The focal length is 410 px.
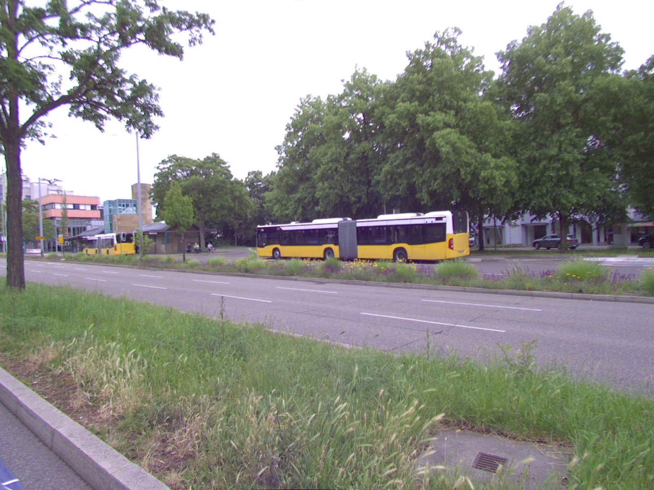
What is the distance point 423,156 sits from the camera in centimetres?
2744

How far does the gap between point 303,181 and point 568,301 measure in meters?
30.3

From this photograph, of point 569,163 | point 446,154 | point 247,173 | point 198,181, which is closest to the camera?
point 446,154

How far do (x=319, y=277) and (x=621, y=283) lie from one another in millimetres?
11076

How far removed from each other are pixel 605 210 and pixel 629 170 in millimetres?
2793

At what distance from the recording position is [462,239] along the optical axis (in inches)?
965

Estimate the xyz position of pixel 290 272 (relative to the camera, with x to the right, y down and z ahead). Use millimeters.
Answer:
(-1822, 1301, 19777)

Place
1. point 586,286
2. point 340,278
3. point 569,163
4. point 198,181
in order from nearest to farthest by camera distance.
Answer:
1. point 586,286
2. point 340,278
3. point 569,163
4. point 198,181

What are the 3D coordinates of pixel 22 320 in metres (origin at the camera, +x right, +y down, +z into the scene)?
(-5.07, 1.22, 6.47)

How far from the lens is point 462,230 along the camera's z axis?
80.2 feet

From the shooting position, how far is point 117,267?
107ft

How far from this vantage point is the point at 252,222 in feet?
247

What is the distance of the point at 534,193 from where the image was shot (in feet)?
87.8

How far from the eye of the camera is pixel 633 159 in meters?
26.7

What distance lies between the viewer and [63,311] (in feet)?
23.7

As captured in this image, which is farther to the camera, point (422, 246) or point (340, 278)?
point (422, 246)

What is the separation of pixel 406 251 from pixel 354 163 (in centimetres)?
914

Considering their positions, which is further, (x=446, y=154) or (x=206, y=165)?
(x=206, y=165)

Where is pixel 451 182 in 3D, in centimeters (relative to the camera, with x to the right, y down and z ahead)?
(778, -383, 2626)

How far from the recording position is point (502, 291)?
1313cm

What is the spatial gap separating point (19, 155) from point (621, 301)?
16789 mm

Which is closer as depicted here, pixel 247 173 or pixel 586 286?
pixel 586 286

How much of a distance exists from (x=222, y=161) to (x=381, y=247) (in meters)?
33.7
